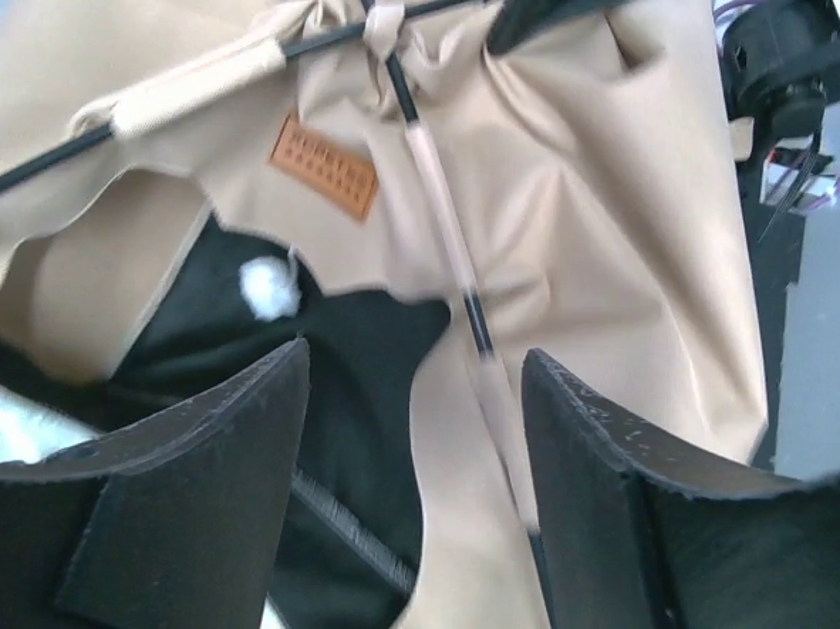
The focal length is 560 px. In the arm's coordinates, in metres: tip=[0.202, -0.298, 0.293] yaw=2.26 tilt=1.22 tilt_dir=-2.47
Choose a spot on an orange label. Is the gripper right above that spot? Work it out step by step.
Orange label: pixel (333, 171)
Where the gripper would land: (416, 413)
Gap right in the image ≈ -0.043 m
Gap up in the image ≈ 0.111 m
Image right, in the arm's axes = (cos(yaw), sin(yaw)) = (cos(2.26), sin(2.26)) = (-0.636, 0.772)
Image up, in the arm's axes = (-sin(yaw), cos(yaw)) = (-0.772, -0.636)
Move = gap right × image right + gap up × image up = -0.043 × (-0.636, 0.772) + 0.111 × (-0.772, -0.636) = (-0.058, -0.104) m
Goal = tip + move = (0.202, -0.298) + (-0.058, -0.104) = (0.144, -0.402) m
Length of the move = √((-0.058)² + (-0.104)²) = 0.119 m
Lined up (within 0.02 m)? 0.119 ≥ 0.02, so no
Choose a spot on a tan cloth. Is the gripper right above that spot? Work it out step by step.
Tan cloth: pixel (586, 152)
Where the gripper would land: (416, 413)
Gap right in the image ≈ 0.074 m
Gap up in the image ≈ 0.112 m
Image right, in the arm's axes = (cos(yaw), sin(yaw)) = (cos(2.26), sin(2.26)) = (-0.636, 0.772)
Image up, in the arm's axes = (-sin(yaw), cos(yaw)) = (-0.772, -0.636)
Move = gap right × image right + gap up × image up = 0.074 × (-0.636, 0.772) + 0.112 × (-0.772, -0.636) = (-0.134, -0.014) m
Goal = tip + move = (0.202, -0.298) + (-0.134, -0.014) = (0.068, -0.312) m
Length of the move = √((-0.134)² + (-0.014)²) = 0.135 m
Lined up (within 0.02 m)? 0.135 ≥ 0.02, so no
